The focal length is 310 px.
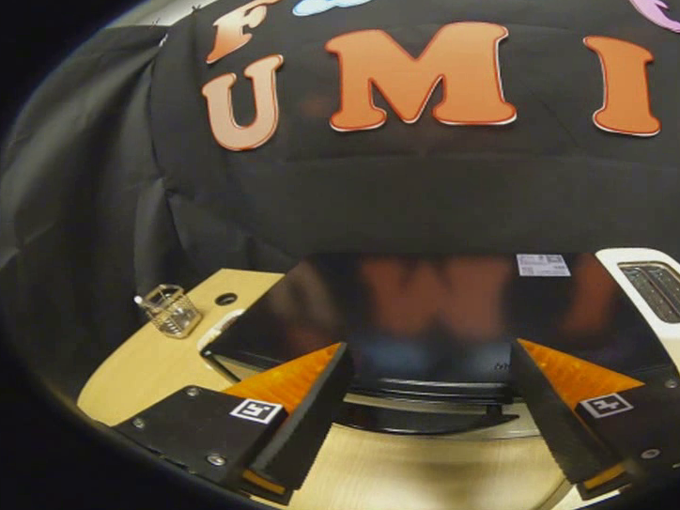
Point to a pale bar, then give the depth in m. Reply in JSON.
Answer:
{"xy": [431, 404], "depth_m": 0.160}

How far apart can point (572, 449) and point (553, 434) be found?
0.018m

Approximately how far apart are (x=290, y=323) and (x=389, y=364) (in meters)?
0.103

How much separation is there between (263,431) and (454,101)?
0.551 m

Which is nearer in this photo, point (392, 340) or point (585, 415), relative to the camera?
point (585, 415)

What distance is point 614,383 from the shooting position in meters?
0.072

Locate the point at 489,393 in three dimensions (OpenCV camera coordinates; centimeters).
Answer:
(8.2, 9.7, 15.0)

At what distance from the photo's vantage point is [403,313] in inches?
9.73

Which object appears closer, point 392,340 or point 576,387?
point 576,387

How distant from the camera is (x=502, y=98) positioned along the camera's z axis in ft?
1.306

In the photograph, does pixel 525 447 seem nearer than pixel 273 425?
No

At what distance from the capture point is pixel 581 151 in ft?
1.249

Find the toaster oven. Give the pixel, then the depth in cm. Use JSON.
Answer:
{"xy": [422, 315], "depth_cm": 23.8}

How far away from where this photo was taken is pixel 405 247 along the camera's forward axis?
650 mm

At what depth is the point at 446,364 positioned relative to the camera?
181mm

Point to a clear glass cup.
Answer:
[170,310]

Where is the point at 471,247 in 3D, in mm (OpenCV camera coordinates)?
(263, -17, 581)

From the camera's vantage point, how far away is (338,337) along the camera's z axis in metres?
0.234

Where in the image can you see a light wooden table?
[422, 474]

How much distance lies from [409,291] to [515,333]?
110 millimetres

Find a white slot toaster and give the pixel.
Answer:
(666, 296)

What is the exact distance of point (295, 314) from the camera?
0.277 metres
